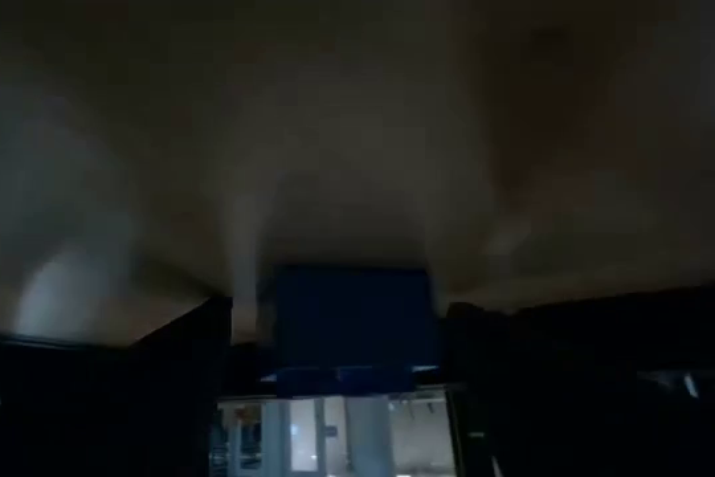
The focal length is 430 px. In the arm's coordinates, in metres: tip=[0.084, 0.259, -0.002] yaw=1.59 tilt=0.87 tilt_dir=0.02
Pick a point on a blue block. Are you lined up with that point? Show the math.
Blue block: at (351, 325)
Spot straight below the gripper: (344, 314)
Offset right in the picture ≈ -0.001 m
Offset up in the picture ≈ 0.022 m (measured in the arm's xy plane; from this camera angle, the point appears below the landing spot)
Picture right, in the arm's axes = (cos(yaw), sin(yaw)) = (cos(1.59), sin(1.59)) = (-0.019, 1.000)
Picture up, in the arm's axes = (-sin(yaw), cos(yaw)) = (-1.000, -0.019)
Move = offset right * picture right + offset up * picture up = -0.001 * (-0.019, 1.000) + 0.022 * (-1.000, -0.019) = (-0.022, -0.001) m
Target = tip + move = (0.084, 0.259) + (-0.022, -0.001) = (0.062, 0.258) m
Length of the move = sqrt((-0.022)^2 + (-0.001)^2) = 0.022 m
Lined up (within 0.02 m)? 0.022 >= 0.02, so no
